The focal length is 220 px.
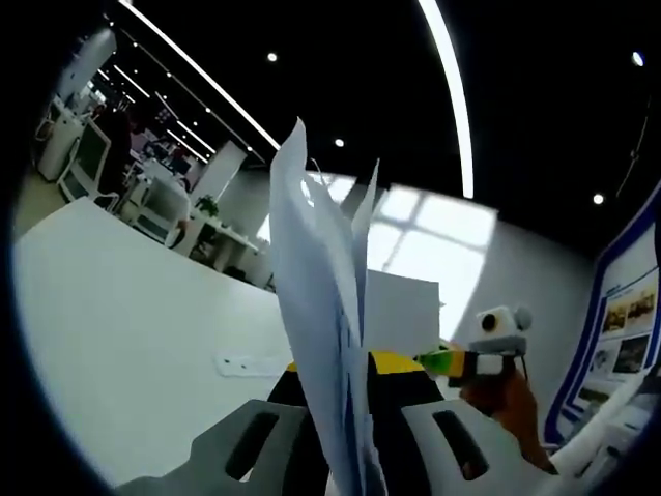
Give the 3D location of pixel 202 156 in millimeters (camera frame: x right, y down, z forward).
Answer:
(-3898, -2693, 5319)

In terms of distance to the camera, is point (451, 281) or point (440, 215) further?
point (440, 215)

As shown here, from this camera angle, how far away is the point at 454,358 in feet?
0.522

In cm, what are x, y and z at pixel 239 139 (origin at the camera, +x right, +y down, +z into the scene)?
(-231.3, -267.9, 462.6)

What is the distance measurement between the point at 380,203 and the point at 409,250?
0.942m

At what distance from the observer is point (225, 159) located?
486.8 centimetres

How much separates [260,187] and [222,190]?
1061 millimetres

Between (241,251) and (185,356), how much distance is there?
319.7 centimetres

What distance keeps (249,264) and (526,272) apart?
3.872 meters

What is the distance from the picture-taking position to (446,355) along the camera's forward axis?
0.526 ft

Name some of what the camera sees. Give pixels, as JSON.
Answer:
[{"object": "close white paper sheets", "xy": [320, 311]}, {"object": "white table", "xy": [124, 342]}, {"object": "big bright window", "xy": [434, 243]}]

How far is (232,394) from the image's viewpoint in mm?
249

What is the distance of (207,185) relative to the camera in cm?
475.8

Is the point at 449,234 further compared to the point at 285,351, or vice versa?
the point at 449,234

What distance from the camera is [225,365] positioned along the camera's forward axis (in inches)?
12.23

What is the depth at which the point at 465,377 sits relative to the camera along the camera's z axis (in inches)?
6.20

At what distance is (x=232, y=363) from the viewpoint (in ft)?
1.078

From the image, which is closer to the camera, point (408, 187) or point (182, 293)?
point (182, 293)
